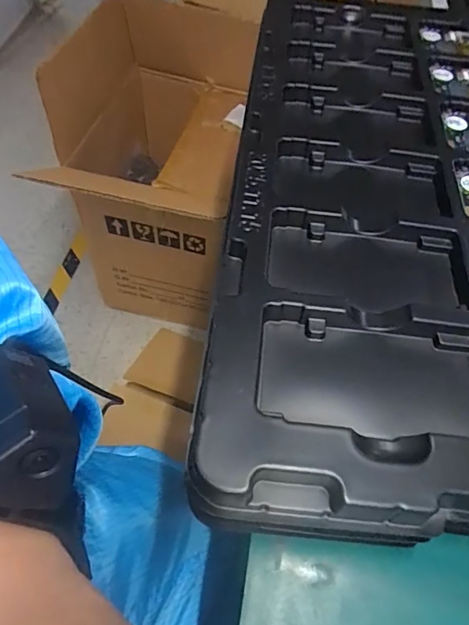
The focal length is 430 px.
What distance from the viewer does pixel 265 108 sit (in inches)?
16.16

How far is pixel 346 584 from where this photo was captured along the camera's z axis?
0.210 meters

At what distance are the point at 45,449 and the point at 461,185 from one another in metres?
0.353

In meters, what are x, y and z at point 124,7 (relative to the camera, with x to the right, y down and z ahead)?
(-0.227, -0.637, 0.978)

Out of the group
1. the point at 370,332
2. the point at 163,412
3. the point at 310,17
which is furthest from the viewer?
the point at 163,412

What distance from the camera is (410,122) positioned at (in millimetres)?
407

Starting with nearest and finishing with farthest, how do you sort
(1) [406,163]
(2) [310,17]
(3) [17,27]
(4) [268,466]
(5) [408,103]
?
(4) [268,466]
(1) [406,163]
(5) [408,103]
(2) [310,17]
(3) [17,27]

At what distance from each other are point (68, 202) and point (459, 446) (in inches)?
55.29

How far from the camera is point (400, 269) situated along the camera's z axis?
12.58 inches

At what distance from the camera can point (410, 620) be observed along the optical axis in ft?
0.656

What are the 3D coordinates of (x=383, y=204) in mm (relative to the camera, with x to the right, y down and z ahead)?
(127, -91, 362)

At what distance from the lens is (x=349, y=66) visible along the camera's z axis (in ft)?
1.531

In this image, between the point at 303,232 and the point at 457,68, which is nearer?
the point at 303,232

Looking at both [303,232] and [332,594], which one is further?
[303,232]

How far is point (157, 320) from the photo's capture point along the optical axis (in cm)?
116.4

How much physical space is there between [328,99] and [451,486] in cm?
35.9

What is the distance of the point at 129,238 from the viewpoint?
3.151 ft

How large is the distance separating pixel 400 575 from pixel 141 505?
209 millimetres

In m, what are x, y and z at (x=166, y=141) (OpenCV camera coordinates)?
(-0.193, -0.494, 1.321)

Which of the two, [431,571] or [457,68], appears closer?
[431,571]

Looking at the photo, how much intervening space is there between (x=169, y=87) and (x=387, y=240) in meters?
1.007

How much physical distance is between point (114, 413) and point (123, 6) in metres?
0.845

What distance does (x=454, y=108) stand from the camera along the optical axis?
40.2 centimetres
